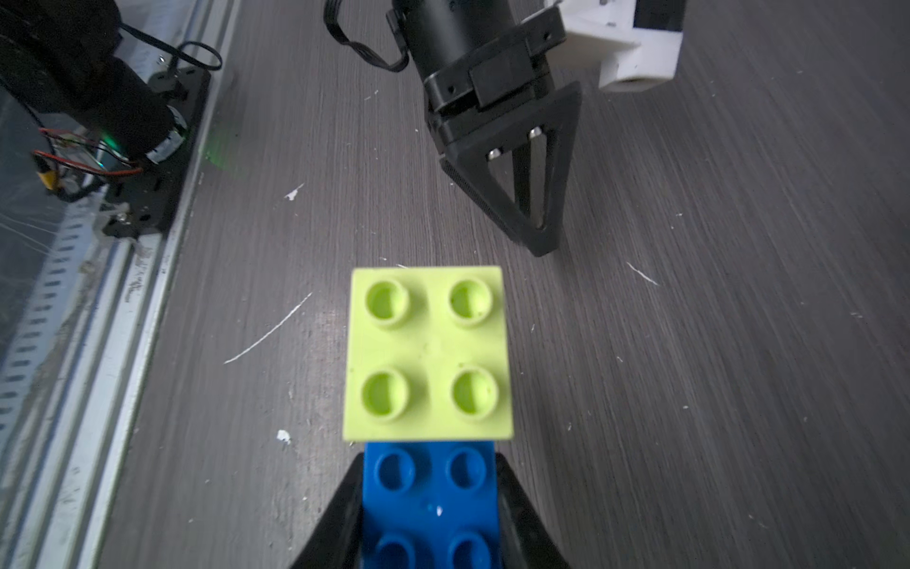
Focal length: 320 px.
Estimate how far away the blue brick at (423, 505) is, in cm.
7.0
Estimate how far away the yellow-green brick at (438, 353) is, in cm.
7.0
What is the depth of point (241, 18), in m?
0.408
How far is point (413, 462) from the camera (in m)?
0.069
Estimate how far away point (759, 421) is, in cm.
18.7
